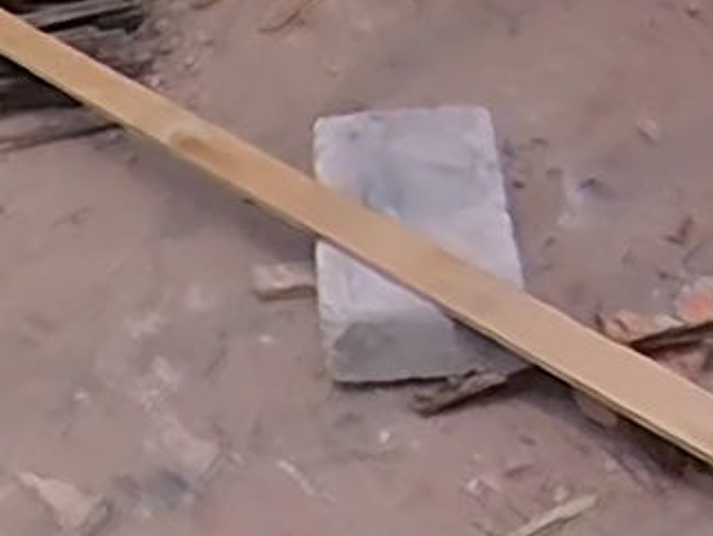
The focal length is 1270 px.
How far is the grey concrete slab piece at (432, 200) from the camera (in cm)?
134.2
